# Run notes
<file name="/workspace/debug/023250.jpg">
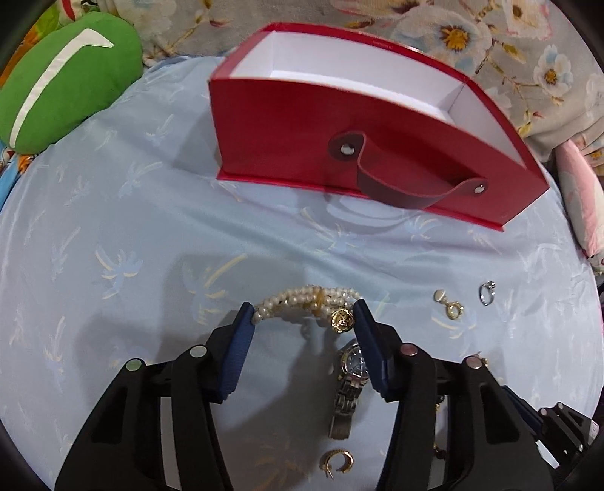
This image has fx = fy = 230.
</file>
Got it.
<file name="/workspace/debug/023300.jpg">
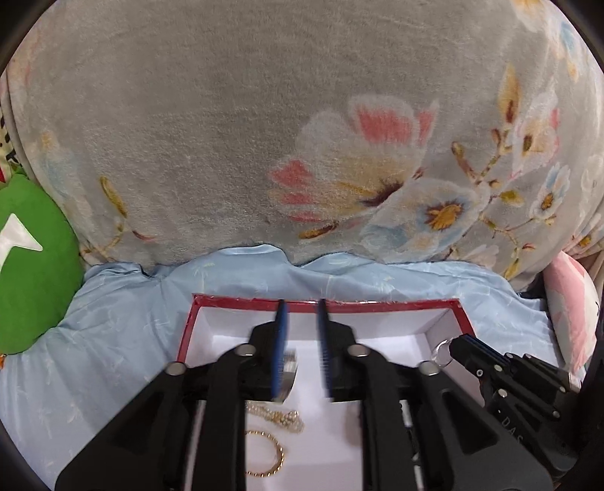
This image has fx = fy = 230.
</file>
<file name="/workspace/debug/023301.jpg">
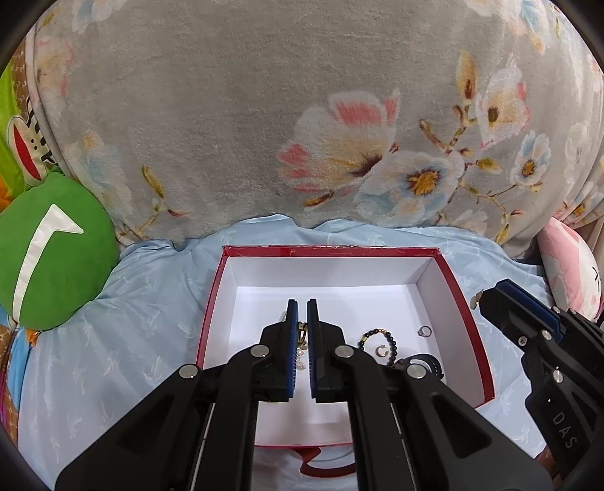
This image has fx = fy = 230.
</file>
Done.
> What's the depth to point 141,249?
Roughly 0.411 m from the viewpoint.
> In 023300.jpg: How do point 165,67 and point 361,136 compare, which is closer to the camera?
Point 165,67, by the look of it.
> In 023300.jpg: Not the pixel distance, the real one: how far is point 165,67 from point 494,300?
Looks like 0.637 m.
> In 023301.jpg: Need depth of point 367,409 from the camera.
Around 0.052 m.
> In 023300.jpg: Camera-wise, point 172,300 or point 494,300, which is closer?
That would be point 172,300.
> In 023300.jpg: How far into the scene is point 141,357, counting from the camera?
Roughly 0.229 m from the viewpoint.
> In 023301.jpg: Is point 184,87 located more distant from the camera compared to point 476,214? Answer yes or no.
no
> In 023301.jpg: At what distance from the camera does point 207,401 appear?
I'd say 0.062 m.
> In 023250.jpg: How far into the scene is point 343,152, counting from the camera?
Maybe 0.154 m.
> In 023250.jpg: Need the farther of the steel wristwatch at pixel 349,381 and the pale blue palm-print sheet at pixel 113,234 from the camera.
The pale blue palm-print sheet.
